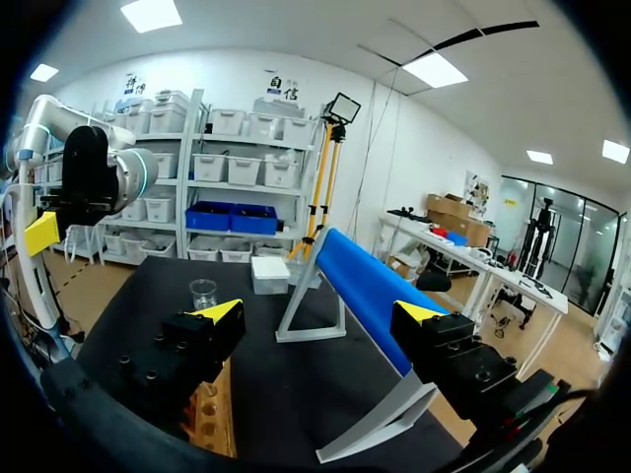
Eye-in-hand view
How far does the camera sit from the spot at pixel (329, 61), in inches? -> That's 76.8 inches.
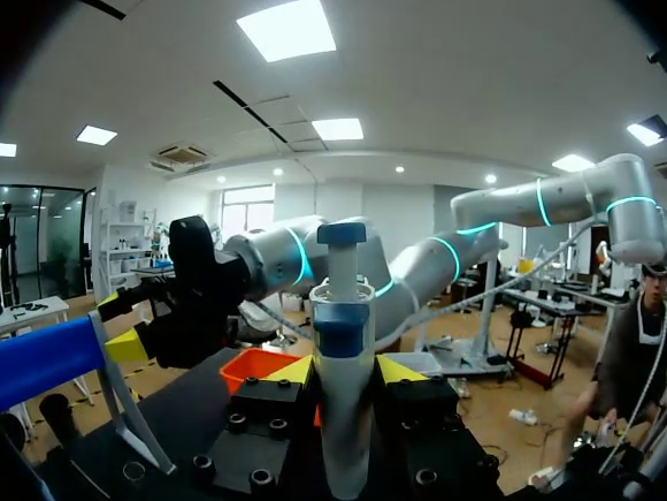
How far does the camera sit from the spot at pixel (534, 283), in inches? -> That's 132.5 inches.
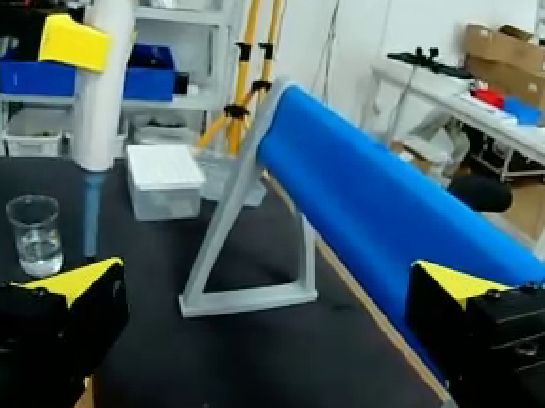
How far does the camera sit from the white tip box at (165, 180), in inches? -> That's 22.3 inches.
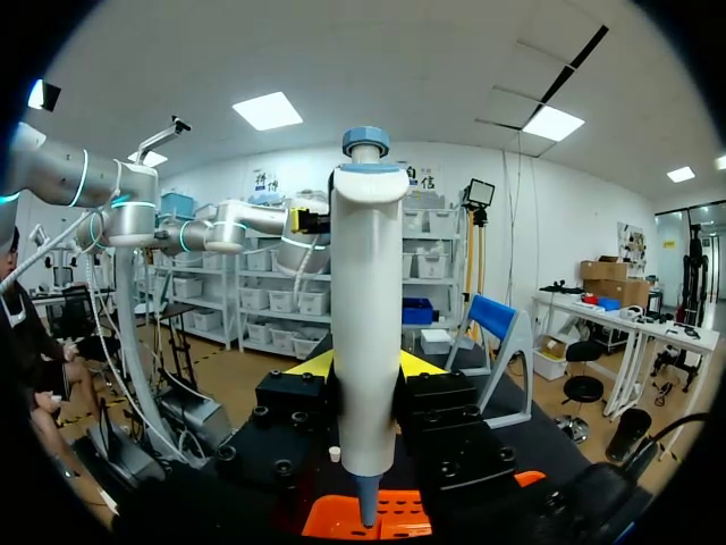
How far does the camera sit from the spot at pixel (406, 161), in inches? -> That's 106.4 inches.
